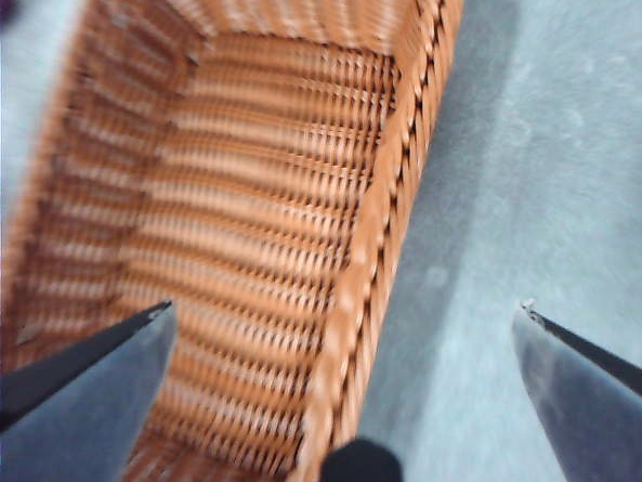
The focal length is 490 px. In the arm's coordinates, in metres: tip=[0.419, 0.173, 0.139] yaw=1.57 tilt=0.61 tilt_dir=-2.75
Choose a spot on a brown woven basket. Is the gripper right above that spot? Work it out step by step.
Brown woven basket: at (236, 135)
Where the gripper would land: (412, 314)
Error right in the image ≈ -0.099 m
Error up in the image ≈ 0.099 m
Image right, in the arm's axes = (cos(yaw), sin(yaw)) = (cos(1.57), sin(1.57)) = (0.001, 1.000)
Image up, in the arm's axes = (-sin(yaw), cos(yaw)) = (-1.000, 0.001)
Move = error right · image right + error up · image up = -0.099 · (0.001, 1.000) + 0.099 · (-1.000, 0.001) = (-0.099, -0.099) m
Goal = tip + move = (0.419, 0.173) + (-0.099, -0.099) = (0.320, 0.074) m
Length of the move = √((-0.099)² + (-0.099)²) = 0.140 m
Lined up (within 0.02 m)? 0.140 ≥ 0.02, so no
